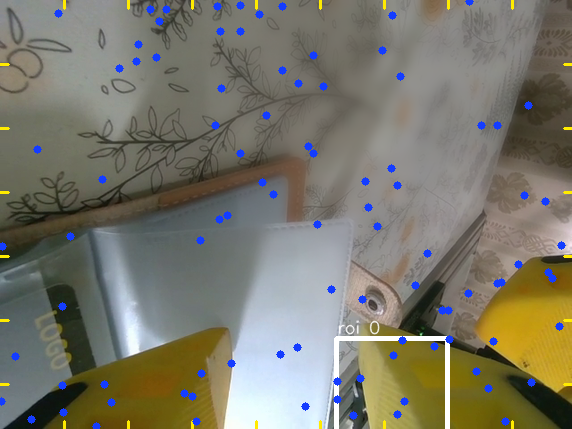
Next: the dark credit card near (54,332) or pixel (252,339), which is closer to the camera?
dark credit card near (54,332)
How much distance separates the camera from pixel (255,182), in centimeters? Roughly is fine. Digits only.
11
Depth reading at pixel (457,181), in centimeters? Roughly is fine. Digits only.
35
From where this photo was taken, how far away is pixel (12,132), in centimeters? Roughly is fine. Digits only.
6
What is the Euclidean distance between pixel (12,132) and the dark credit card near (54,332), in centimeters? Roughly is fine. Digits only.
4
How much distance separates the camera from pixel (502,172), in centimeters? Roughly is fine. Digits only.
54
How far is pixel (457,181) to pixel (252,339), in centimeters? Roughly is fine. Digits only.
31
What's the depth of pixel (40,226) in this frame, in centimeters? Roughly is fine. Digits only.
7
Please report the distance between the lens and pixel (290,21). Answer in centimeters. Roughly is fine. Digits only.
11
